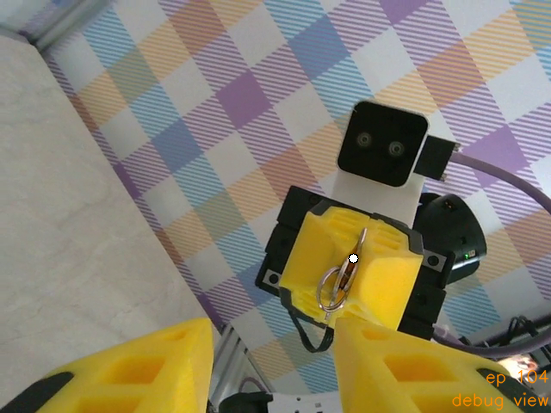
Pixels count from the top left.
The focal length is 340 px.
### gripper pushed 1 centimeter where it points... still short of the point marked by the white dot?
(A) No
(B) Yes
(B)

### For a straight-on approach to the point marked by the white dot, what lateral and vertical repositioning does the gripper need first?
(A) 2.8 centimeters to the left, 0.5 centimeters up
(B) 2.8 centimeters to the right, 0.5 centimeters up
(B)

